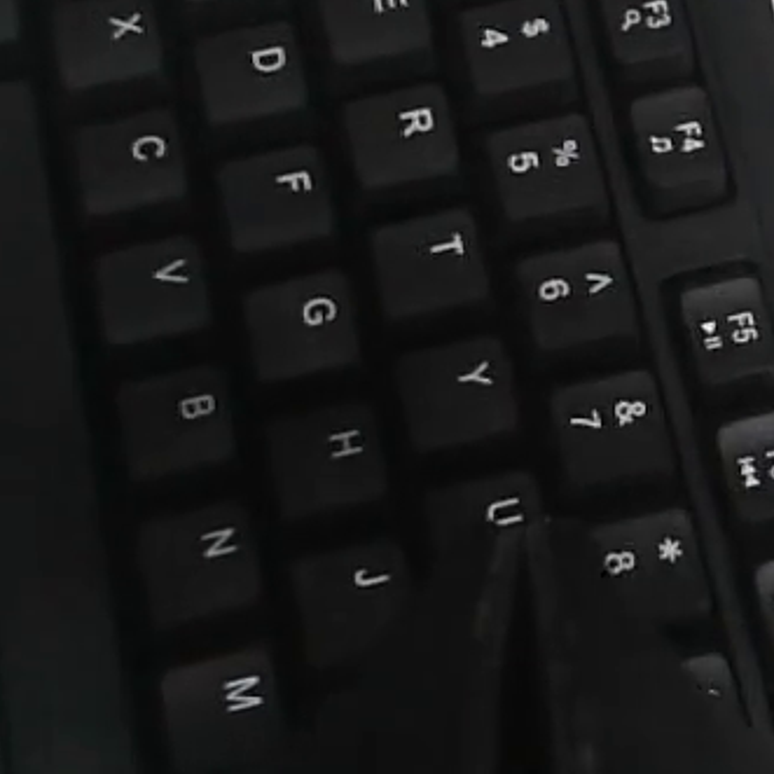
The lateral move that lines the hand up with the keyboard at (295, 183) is 30 mm to the left.
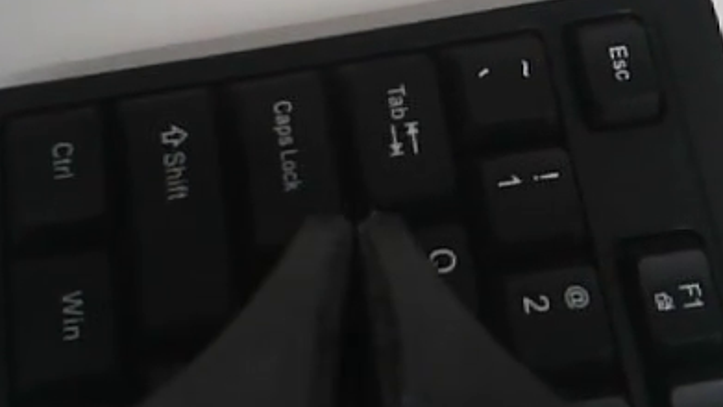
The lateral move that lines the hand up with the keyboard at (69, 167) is 47 mm to the left.
